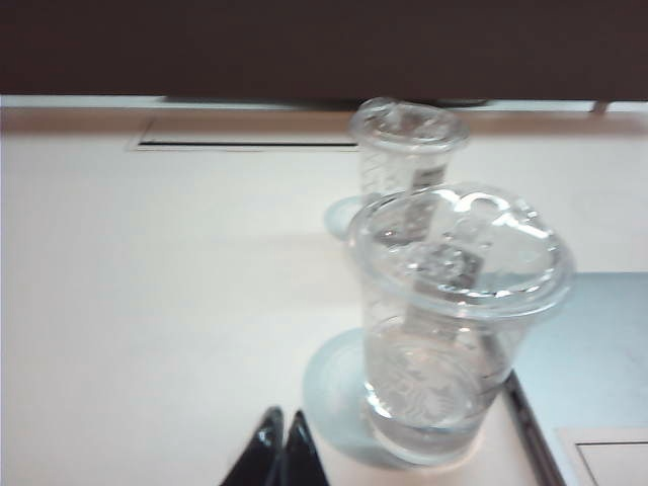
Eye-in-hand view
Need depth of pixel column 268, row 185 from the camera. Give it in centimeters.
roughly 50.3 cm

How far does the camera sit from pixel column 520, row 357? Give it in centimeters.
roughly 28.4 cm

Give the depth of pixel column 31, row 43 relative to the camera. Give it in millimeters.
roughly 591 mm

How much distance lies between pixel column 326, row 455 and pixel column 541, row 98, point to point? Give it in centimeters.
roughly 65.1 cm

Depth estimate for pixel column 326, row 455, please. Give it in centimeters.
roughly 25.0 cm

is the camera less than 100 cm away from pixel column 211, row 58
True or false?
true

